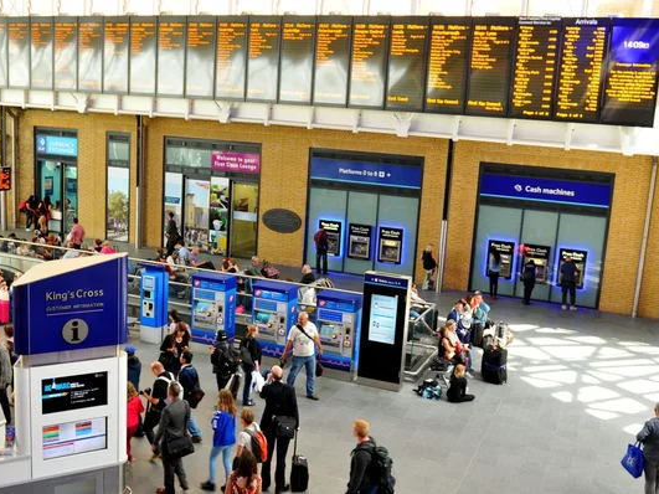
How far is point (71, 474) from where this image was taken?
7.84 m

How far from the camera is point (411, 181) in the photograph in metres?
22.2

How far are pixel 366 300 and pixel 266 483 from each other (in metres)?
4.79

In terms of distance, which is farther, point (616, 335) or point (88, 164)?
point (88, 164)

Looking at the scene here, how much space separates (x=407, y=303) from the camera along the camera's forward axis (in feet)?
44.9

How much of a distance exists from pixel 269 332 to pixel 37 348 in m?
8.05

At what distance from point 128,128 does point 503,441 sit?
58.5ft

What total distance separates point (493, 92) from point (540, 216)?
15.3ft

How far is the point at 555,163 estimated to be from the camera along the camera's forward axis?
2056 cm

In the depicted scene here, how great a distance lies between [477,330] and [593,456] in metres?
4.74

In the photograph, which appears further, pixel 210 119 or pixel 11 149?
pixel 11 149

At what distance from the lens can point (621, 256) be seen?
20.4 metres

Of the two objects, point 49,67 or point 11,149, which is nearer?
point 49,67

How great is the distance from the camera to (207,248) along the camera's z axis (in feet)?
81.8

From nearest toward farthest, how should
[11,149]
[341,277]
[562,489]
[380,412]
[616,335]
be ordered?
[562,489] < [380,412] < [616,335] < [341,277] < [11,149]

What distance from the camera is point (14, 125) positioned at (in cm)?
2757

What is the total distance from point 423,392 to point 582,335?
6.36 m

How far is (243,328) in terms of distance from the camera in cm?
1585

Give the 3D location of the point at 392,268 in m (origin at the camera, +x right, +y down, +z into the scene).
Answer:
(1.88, 0.65, 22.71)

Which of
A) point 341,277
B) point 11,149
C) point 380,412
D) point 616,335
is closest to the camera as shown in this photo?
point 380,412

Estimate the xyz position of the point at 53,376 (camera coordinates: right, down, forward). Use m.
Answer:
(-2.76, 1.30, 7.59)

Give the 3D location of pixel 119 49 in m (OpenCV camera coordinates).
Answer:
(-6.09, -5.75, 22.02)

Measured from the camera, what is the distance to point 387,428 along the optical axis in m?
12.3
